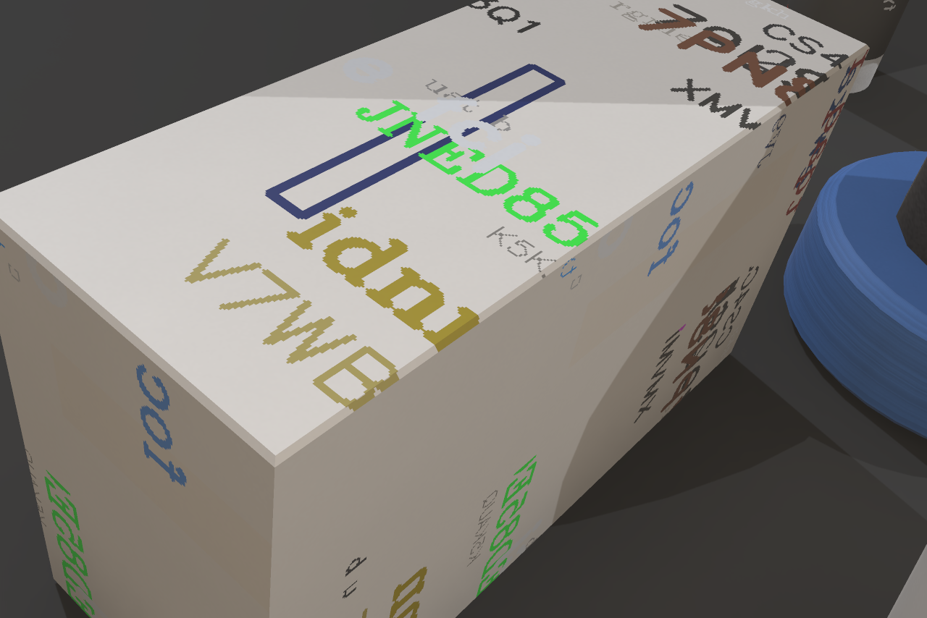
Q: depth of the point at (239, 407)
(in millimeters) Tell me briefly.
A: Depth: 124 mm.
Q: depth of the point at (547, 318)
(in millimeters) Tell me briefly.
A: Depth: 162 mm.
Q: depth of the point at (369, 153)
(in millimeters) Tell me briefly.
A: Depth: 167 mm.
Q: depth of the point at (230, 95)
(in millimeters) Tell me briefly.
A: Depth: 350 mm.
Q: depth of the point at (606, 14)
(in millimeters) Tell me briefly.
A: Depth: 217 mm.
